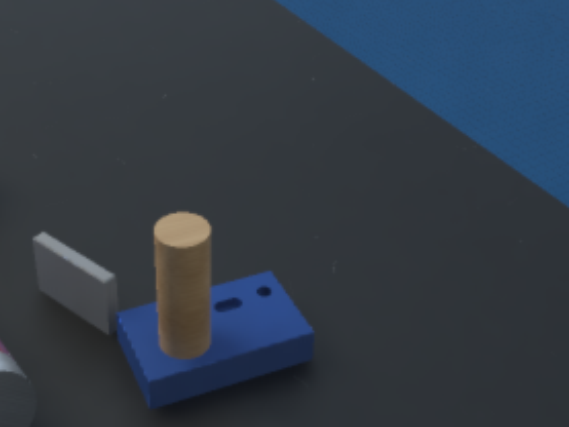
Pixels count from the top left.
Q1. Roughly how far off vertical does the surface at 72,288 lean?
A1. 0 deg

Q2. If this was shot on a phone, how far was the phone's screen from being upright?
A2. 37 deg

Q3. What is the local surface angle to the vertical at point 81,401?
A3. 90 deg

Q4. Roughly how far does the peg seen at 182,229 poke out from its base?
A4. 6 cm

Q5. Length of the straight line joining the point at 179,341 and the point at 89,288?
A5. 6 cm

